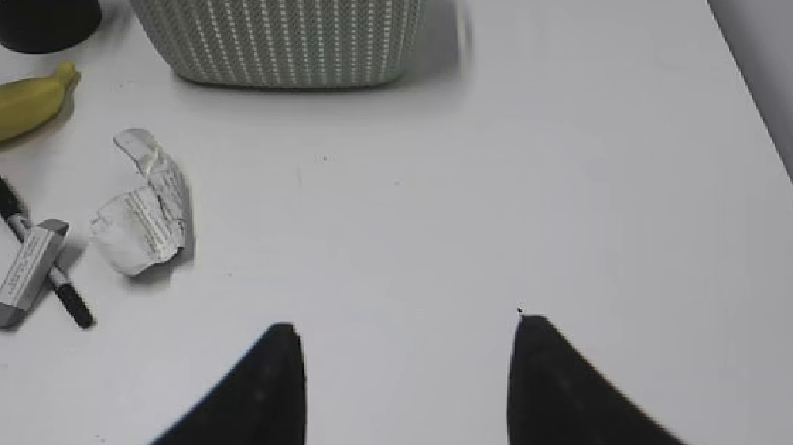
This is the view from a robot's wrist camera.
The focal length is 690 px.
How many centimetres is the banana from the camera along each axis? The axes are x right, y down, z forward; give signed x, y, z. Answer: (-25.9, -7.2, 43.4)
